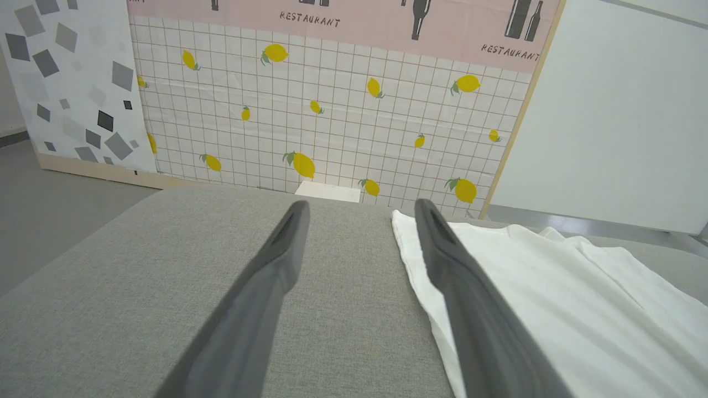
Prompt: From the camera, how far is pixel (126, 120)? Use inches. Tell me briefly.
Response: The camera is separated from pixel (126, 120) by 38.1 in.

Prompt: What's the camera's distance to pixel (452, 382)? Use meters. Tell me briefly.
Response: Pixel (452, 382) has a depth from the camera of 0.218 m.

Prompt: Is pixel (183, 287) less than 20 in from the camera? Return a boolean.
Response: true

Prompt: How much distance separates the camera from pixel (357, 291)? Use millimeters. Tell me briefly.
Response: The camera sees pixel (357, 291) at a depth of 296 mm.

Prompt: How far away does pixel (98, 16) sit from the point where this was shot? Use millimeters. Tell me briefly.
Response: In this image, the depth of pixel (98, 16) is roughly 794 mm.

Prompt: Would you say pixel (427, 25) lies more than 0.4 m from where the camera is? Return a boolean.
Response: true

